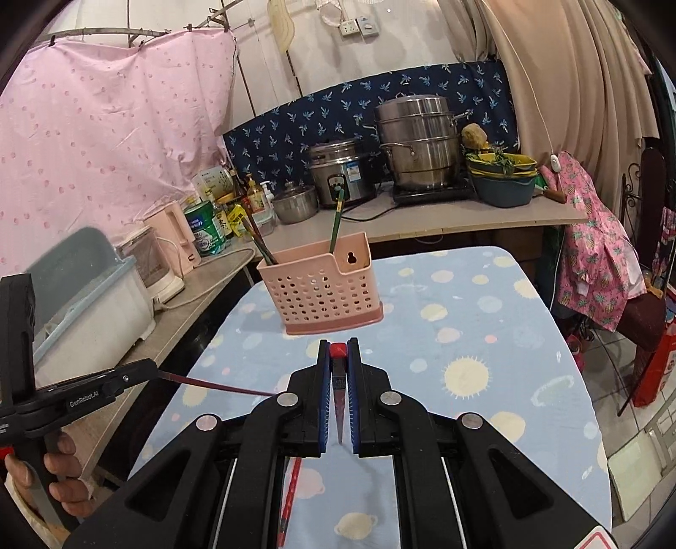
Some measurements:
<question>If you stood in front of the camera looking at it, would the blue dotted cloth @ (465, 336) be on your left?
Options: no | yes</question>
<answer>yes</answer>
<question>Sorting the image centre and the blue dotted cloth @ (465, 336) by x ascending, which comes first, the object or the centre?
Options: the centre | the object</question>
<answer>the centre</answer>
